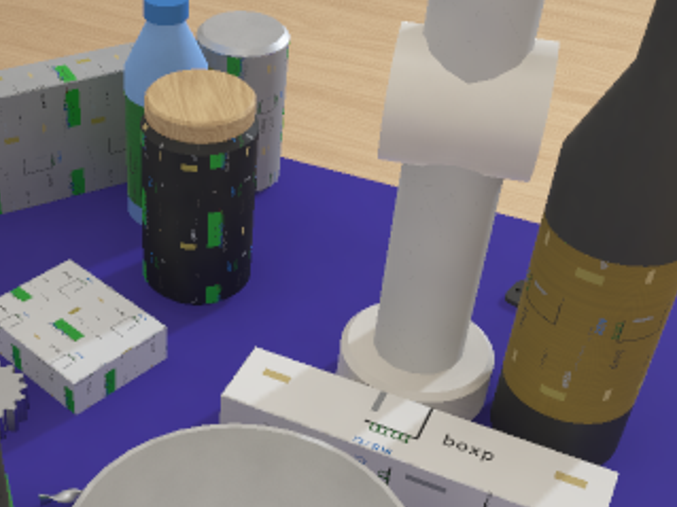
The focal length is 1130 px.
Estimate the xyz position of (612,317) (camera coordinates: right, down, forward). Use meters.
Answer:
(0.138, 0.033, 0.595)

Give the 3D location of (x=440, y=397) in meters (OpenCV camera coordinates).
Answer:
(0.058, 0.083, 0.657)

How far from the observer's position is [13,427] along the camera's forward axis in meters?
0.641

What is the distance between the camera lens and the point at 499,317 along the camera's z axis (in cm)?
77.3

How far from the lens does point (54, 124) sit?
0.795 m

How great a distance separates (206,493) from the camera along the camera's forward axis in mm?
578

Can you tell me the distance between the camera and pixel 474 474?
1.994 ft

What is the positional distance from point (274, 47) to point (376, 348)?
0.784 feet

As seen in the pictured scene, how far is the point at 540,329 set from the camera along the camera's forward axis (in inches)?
24.45

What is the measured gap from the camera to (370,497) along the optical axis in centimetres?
55.5

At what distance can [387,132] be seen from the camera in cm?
56.9

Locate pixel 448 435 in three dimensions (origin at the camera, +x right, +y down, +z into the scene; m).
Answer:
(0.060, 0.101, 0.628)

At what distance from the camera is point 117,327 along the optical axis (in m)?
0.685
